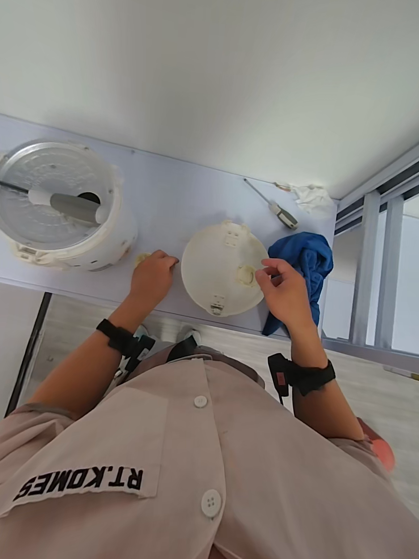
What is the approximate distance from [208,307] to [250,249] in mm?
171

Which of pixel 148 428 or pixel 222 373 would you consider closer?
pixel 148 428

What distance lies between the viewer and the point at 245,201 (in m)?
0.610

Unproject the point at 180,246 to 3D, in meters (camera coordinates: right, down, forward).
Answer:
(-0.071, -0.080, 0.570)

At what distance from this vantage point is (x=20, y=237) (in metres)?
0.356

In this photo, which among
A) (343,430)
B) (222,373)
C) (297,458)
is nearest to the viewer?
(297,458)

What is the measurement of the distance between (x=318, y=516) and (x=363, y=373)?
1713mm

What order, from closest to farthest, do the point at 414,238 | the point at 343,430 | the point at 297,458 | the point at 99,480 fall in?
the point at 99,480 → the point at 297,458 → the point at 343,430 → the point at 414,238

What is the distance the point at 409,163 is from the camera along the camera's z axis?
46.1 cm

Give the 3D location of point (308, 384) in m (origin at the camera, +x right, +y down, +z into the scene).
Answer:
(0.160, 0.170, 0.377)

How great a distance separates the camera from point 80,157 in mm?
384

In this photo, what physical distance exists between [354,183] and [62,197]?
632 millimetres

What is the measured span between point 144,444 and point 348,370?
1767 mm

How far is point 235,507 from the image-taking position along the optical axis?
6.75 inches

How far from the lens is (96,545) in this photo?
15.1 centimetres

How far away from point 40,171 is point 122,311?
26.8 cm

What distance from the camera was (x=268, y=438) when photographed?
239mm

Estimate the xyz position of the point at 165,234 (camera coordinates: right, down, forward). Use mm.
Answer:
(-107, -109, 565)

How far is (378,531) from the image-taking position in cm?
19.4

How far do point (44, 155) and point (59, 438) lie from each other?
0.417 metres

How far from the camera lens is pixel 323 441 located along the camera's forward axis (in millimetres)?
246

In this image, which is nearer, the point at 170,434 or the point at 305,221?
the point at 170,434

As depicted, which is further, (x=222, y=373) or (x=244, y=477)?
(x=222, y=373)
